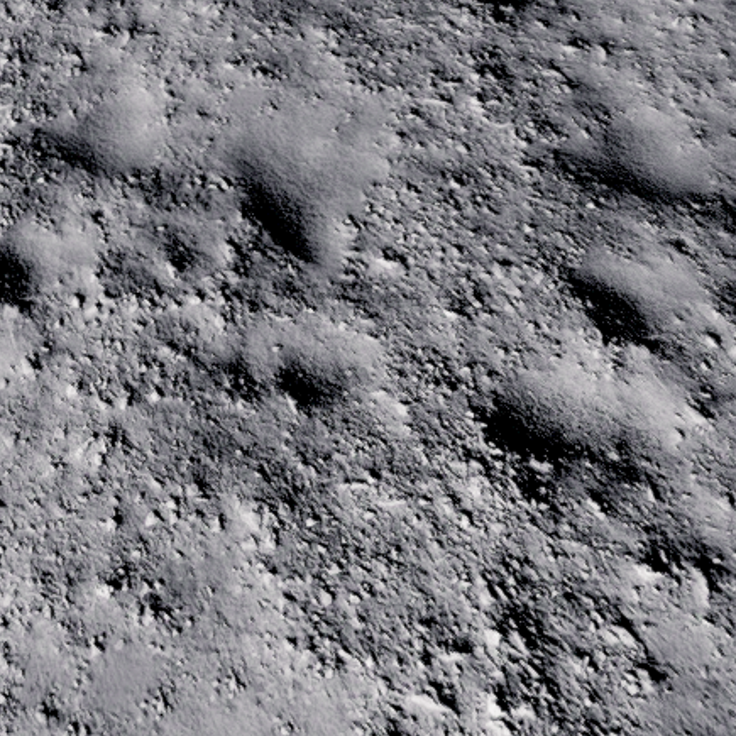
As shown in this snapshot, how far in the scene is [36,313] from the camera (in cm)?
358

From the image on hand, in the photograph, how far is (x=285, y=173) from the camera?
4.05m

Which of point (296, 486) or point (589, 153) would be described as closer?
point (296, 486)

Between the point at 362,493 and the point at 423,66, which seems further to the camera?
the point at 423,66

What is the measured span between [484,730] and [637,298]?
2651 mm

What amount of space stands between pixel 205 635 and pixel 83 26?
206 inches

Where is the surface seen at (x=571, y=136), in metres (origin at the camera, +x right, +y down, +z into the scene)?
(1.55, -1.80, 4.22)

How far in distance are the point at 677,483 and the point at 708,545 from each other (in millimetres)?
335

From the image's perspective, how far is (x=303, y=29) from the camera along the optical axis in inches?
185

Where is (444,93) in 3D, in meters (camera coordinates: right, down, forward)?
(0.61, -2.25, 4.40)

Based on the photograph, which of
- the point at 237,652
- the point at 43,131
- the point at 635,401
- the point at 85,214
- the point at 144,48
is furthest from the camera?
the point at 144,48

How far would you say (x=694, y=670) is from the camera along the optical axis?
279cm

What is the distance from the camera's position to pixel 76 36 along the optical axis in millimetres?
4675

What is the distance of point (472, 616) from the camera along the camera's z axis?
2.89 m

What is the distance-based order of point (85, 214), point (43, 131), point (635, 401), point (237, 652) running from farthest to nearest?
point (43, 131) → point (85, 214) → point (635, 401) → point (237, 652)

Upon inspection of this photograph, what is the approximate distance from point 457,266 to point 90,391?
8.38 feet

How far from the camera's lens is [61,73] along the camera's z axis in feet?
14.7

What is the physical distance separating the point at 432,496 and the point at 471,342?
101 centimetres

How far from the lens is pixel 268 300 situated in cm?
363

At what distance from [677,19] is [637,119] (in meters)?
1.33

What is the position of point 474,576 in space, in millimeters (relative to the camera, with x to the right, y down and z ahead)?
(556, 1102, 2968)

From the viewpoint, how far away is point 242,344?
11.5ft

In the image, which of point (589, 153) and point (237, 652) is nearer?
point (237, 652)
